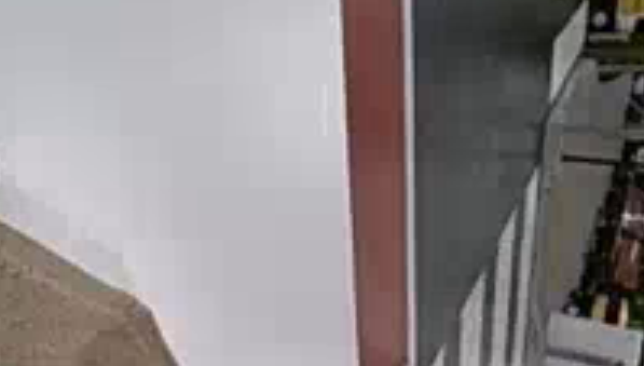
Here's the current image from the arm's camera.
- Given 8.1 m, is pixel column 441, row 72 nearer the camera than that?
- Yep.
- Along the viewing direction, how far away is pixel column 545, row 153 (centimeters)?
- 663.5 cm.
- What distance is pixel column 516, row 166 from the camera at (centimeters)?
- 570.3 cm.
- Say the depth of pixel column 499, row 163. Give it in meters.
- 5.092 m.
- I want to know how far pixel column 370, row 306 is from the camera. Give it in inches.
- 118.8 in.
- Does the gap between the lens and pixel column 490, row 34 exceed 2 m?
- Yep.
